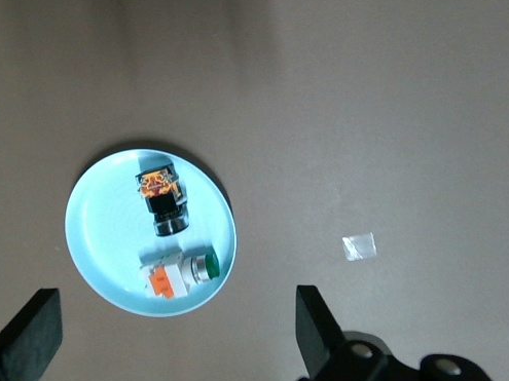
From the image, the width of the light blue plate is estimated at 0.182 m.
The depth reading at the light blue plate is 0.434 m.
